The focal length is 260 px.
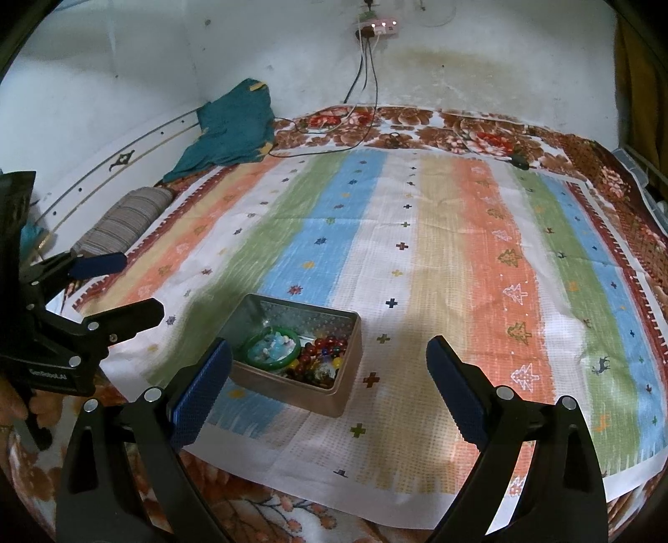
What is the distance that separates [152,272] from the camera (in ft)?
1.49

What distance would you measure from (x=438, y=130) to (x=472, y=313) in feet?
2.47

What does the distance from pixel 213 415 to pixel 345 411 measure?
14.5 cm

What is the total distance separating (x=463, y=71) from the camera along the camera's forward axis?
26.11 inches

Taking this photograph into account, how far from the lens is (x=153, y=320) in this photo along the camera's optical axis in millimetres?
122

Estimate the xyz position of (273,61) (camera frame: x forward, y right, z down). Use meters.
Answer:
(0.851, -0.273, -0.963)

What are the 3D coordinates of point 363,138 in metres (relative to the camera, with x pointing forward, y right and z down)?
(0.813, 0.104, -0.472)

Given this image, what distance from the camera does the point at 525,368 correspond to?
22.8 cm

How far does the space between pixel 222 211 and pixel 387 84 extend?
81.9 cm

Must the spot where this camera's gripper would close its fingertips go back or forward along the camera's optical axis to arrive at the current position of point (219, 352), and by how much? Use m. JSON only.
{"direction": "back", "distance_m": 0.034}

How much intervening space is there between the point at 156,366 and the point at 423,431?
356 mm

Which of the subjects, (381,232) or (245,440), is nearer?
(245,440)

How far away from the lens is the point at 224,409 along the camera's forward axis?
0.779ft

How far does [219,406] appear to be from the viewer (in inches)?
9.50

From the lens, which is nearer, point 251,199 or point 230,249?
point 230,249

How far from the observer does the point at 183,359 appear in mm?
297

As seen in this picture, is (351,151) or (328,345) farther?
(351,151)

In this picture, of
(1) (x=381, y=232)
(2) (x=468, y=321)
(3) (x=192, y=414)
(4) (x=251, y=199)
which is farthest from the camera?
(4) (x=251, y=199)

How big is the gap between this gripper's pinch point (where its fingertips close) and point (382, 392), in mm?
153

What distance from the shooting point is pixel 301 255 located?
43.2 centimetres

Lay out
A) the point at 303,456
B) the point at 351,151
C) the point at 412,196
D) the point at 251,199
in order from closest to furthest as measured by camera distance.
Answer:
the point at 303,456 < the point at 412,196 < the point at 251,199 < the point at 351,151

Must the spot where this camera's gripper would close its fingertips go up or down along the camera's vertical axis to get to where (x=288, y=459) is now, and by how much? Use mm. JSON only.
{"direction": "down", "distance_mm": 133}

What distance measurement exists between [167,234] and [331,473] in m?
0.65

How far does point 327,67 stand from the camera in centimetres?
82.8

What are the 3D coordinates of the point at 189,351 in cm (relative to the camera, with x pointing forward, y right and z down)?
(30.6, -20.1, 11.0)

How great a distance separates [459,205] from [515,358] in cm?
33.1

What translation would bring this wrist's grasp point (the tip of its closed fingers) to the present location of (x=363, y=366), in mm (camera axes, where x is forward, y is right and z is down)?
(144, 32, 68)
